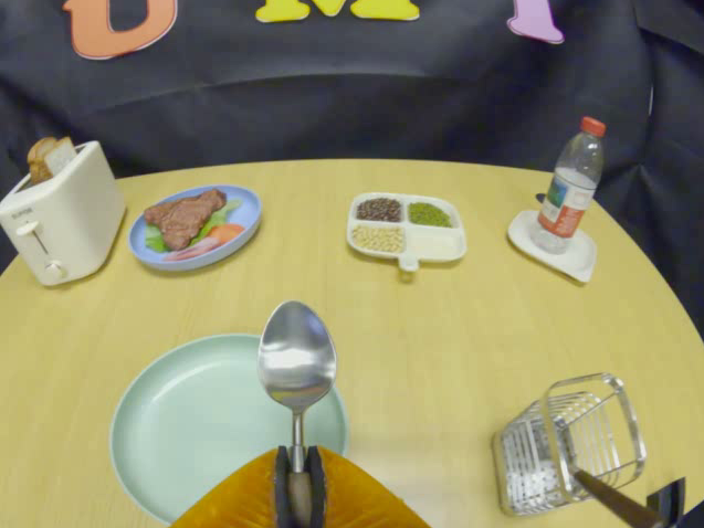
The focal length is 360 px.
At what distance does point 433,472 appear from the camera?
23.6cm

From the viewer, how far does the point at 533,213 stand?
1.758 feet

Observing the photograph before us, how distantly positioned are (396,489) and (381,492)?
17.8 centimetres

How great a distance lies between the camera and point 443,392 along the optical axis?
302 mm

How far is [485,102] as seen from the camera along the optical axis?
75.3cm

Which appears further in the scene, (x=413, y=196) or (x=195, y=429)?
(x=413, y=196)

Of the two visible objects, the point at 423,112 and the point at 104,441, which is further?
the point at 423,112

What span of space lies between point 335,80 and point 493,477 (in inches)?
33.26

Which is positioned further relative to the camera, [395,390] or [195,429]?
[395,390]

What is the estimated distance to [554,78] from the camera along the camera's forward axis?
2.225 ft

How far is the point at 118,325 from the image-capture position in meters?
0.350

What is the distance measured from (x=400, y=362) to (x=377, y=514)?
0.257 meters

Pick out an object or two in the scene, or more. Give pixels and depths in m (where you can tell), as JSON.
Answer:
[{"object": "plate", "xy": [178, 423], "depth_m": 0.253}, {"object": "fork", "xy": [616, 503]}, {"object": "spoon", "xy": [295, 362], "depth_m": 0.151}]

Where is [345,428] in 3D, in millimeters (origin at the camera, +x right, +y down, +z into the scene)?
(-2, 142, 244)

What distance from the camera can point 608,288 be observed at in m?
0.407

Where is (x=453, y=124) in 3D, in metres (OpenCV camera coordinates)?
(0.259, -0.401, 0.796)

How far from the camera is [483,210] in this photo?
0.556m

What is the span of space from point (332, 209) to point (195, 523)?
1.711ft
